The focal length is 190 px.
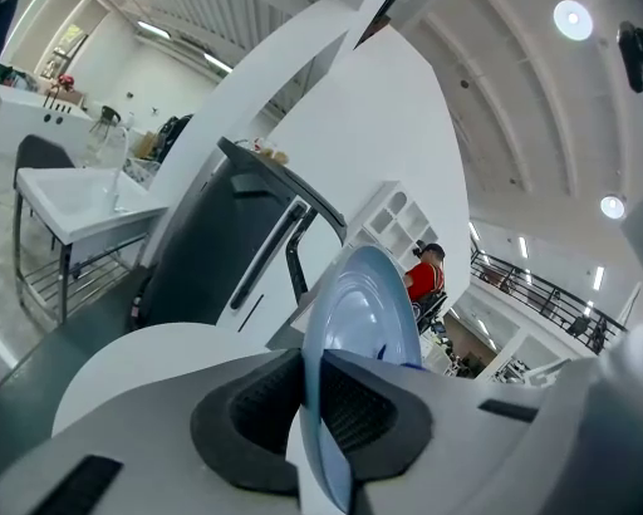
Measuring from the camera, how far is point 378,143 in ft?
6.363

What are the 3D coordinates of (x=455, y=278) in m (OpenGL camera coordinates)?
(2.272, -0.350, -2.891)

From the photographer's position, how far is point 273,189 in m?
0.650

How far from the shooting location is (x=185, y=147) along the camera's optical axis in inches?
33.06

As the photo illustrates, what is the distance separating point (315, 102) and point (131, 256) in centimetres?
219.2

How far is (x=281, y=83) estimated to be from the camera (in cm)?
98.3

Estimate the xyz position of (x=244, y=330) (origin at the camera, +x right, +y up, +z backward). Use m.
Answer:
(-0.361, -0.350, -0.819)

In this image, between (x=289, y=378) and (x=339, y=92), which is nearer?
(x=289, y=378)

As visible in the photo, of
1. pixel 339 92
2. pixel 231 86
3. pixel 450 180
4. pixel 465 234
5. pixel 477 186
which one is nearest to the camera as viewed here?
pixel 231 86

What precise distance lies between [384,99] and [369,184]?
1.040m

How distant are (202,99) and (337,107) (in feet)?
11.761

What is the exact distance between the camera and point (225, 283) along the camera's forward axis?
0.718m

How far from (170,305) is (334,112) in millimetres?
2231

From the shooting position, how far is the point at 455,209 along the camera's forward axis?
2.436 metres

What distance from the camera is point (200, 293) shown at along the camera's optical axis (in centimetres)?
70.1

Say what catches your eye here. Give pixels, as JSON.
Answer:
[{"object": "plate", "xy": [367, 303]}]

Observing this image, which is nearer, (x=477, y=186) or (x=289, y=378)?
(x=289, y=378)

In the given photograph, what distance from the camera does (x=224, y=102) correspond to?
81.3 centimetres
